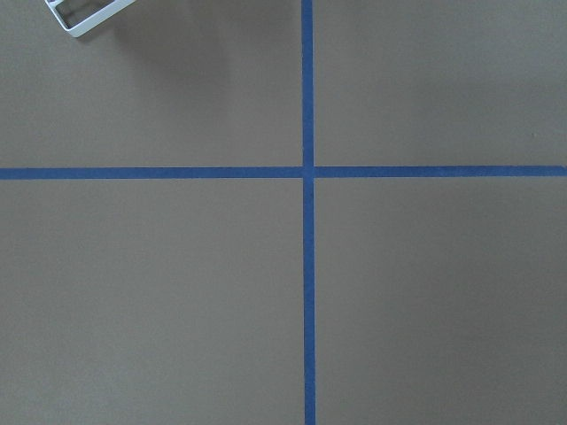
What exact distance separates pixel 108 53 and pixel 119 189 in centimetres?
11.9

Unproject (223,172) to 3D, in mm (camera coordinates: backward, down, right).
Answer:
(-366, -38, -54)

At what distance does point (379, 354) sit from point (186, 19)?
1.135 feet

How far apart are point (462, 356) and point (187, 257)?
26.6cm

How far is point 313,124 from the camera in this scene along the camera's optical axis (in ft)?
1.206

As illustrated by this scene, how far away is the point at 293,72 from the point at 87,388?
33.7 cm

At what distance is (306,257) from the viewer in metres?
0.370

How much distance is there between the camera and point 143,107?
363 mm

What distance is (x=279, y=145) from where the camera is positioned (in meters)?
0.367

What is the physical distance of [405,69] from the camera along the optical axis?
36.9 centimetres

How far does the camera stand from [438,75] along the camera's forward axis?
1.214 ft

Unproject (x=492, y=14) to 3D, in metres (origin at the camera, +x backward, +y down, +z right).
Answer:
(-0.370, -0.181, 0.188)

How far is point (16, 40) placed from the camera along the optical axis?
358 millimetres

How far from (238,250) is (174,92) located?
150 millimetres

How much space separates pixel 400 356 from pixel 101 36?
1.279ft

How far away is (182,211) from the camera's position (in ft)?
1.201

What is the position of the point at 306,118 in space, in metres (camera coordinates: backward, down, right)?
(-0.367, -0.086, 0.020)

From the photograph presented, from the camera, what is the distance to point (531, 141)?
374mm
